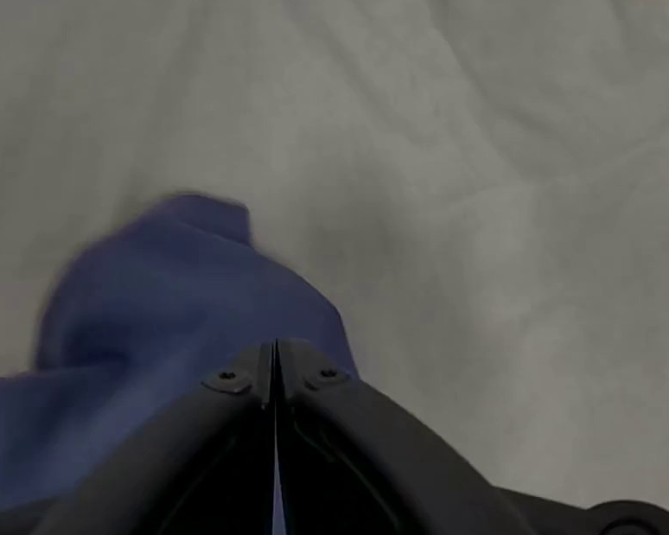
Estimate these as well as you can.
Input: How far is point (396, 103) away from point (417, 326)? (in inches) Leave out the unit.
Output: 5.2
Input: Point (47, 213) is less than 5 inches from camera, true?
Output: no
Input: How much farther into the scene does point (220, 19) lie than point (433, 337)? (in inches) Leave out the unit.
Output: 4.3
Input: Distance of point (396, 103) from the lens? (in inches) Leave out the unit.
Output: 10.6
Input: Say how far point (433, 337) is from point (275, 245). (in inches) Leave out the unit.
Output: 3.2
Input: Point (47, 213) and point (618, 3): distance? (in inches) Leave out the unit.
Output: 17.5
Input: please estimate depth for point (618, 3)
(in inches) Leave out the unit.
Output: 12.8
